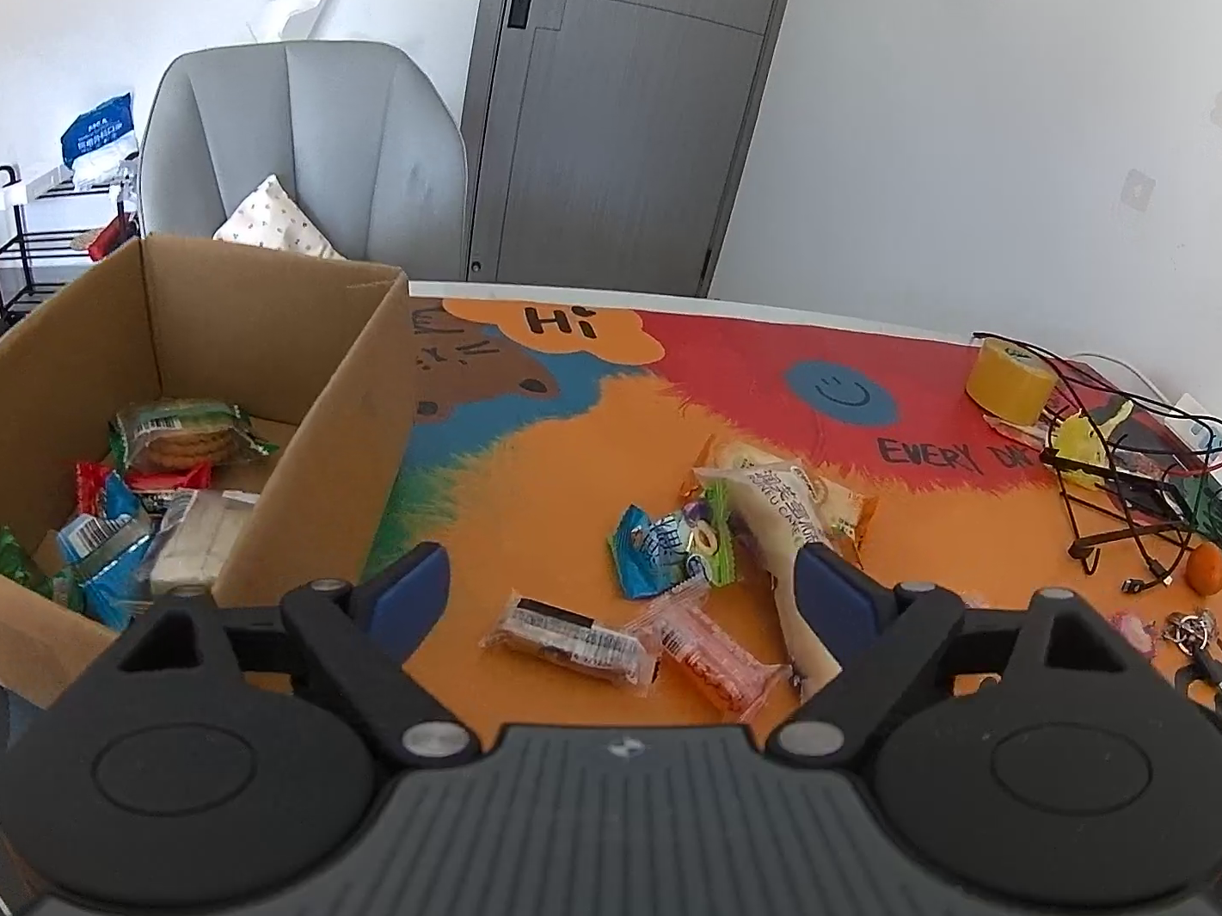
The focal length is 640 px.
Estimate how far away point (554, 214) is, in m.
1.881
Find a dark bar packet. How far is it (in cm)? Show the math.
Pixel: (568, 642)
Edge pixels: (499, 619), (655, 667)
Span in the image = sqrt((655 - 499)^2 + (667 - 619)^2) = 163 px
Actual span ≈ 6.0 cm
Depth = focal length * actual span / span in the image = 640 * 6.0 / 163 = 23.6 cm
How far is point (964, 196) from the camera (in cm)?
100.9
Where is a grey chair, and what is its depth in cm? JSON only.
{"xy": [305, 151], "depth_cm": 74.4}
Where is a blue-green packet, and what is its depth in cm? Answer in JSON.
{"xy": [675, 543], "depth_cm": 26.7}
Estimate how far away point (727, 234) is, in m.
2.006
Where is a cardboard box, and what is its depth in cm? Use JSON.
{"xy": [357, 375], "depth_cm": 20.3}
